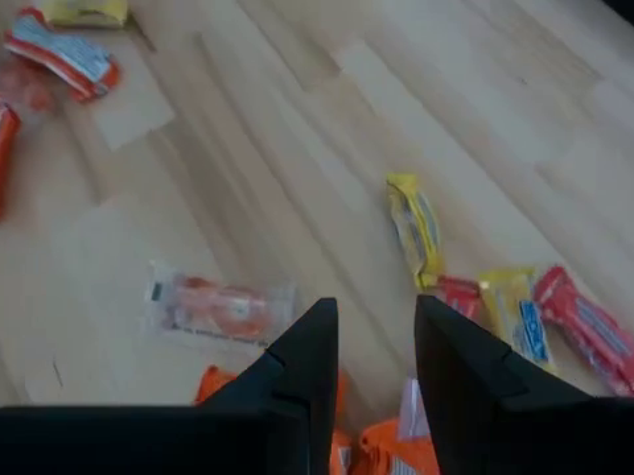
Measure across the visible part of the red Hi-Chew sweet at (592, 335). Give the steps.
Real size: about 2.2 cm
Opposite edges: (578, 350), (611, 315)
Size in pixels = sqrt((611 - 578)^2 + (350 - 315)^2) = 48 px
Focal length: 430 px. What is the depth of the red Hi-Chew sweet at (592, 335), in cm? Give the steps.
Distance = focal length * real size / size in pixels = 430 * 2.2 / 48 = 19.7 cm
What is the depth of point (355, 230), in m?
0.219
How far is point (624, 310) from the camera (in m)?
0.197
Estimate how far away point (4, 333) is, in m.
0.213
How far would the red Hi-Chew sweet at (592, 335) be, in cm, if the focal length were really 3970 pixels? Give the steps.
Distance = focal length * real size / size in pixels = 3970 * 2.2 / 48 = 182.0 cm
